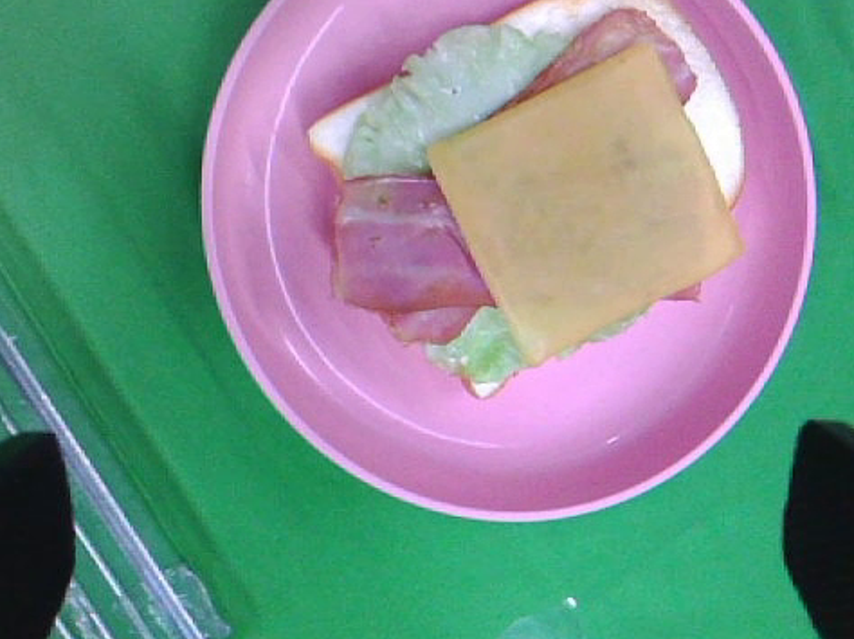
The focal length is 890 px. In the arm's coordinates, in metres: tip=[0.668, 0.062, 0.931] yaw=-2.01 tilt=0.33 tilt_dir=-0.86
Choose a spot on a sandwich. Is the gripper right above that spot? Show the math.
Sandwich: at (543, 177)
Spot straight below the gripper: (341, 311)
Gap right in the image ~ 0.065 m
Gap up in the image ~ 0.048 m
Image right, in the arm's axes = (cos(yaw), sin(yaw)) = (cos(-2.01), sin(-2.01)) = (-0.425, -0.905)
Image up, in the arm's axes = (-sin(yaw), cos(yaw)) = (0.905, -0.425)
Move = gap right * image right + gap up * image up = 0.065 * (-0.425, -0.905) + 0.048 * (0.905, -0.425) = (0.016, -0.079) m
New position = tip + move = (0.668, 0.062) + (0.016, -0.079) = (0.684, -0.017) m
Length of the move = sqrt(0.016**2 + (-0.079)**2) = 0.081 m
Lined up (within 0.02 m)? 0.081 >= 0.02, so no
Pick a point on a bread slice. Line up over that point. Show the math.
Bread slice: at (563, 11)
Spot straight below the gripper: (341, 311)
Gap right in the image ~ 0.073 m
Gap up in the image ~ 0.104 m
Image right, in the arm's axes = (cos(yaw), sin(yaw)) = (cos(-2.01), sin(-2.01)) = (-0.425, -0.905)
Image up, in the arm's axes = (-sin(yaw), cos(yaw)) = (0.905, -0.425)
Move = gap right * image right + gap up * image up = 0.073 * (-0.425, -0.905) + 0.104 * (0.905, -0.425) = (0.063, -0.110) m
New position = tip + move = (0.668, 0.062) + (0.063, -0.110) = (0.731, -0.048) m
Length of the move = sqrt(0.063**2 + (-0.110)**2) = 0.127 m
Lined up to begin with (within 0.02 m)? 0.127 >= 0.02, so no
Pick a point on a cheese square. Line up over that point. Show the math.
Cheese square: at (586, 200)
Spot straight below the gripper: (341, 311)
Gap right in the image ~ 0.079 m
Gap up in the image ~ 0.041 m
Image right, in the arm's axes = (cos(yaw), sin(yaw)) = (cos(-2.01), sin(-2.01)) = (-0.425, -0.905)
Image up, in the arm's axes = (-sin(yaw), cos(yaw)) = (0.905, -0.425)
Move = gap right * image right + gap up * image up = 0.079 * (-0.425, -0.905) + 0.041 * (0.905, -0.425) = (0.004, -0.089) m
New position = tip + move = (0.668, 0.062) + (0.004, -0.089) = (0.672, -0.027) m
Length of the move = sqrt(0.004**2 + (-0.089)**2) = 0.089 m
Lined up to begin with (within 0.02 m)? 0.089 >= 0.02, so no
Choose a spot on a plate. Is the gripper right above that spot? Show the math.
Plate: at (590, 429)
Spot straight below the gripper: (341, 311)
Gap right in the image ~ 0.091 m
Gap up in the image ~ -0.042 m
Image right, in the arm's axes = (cos(yaw), sin(yaw)) = (cos(-2.01), sin(-2.01)) = (-0.425, -0.905)
Image up, in the arm's axes = (-sin(yaw), cos(yaw)) = (0.905, -0.425)
Move = gap right * image right + gap up * image up = 0.091 * (-0.425, -0.905) + (-0.042) * (0.905, -0.425) = (-0.077, -0.065) m
New position = tip + move = (0.668, 0.062) + (-0.077, -0.065) = (0.591, -0.003) m
Length of the move = sqrt((-0.077)**2 + (-0.065)**2) = 0.101 m
Lined up (within 0.02 m)? 0.101 >= 0.02, so no
